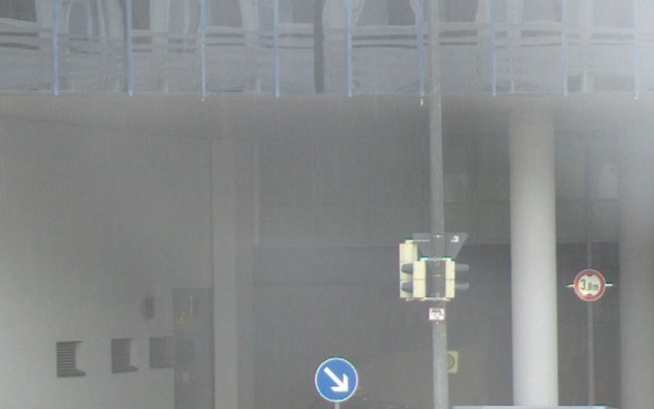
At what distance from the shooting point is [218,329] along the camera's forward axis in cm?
5929

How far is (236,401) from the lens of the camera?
6010 centimetres

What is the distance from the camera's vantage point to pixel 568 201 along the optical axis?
164 ft

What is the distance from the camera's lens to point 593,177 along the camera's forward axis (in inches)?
2305

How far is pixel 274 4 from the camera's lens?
4617cm

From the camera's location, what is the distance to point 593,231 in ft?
192
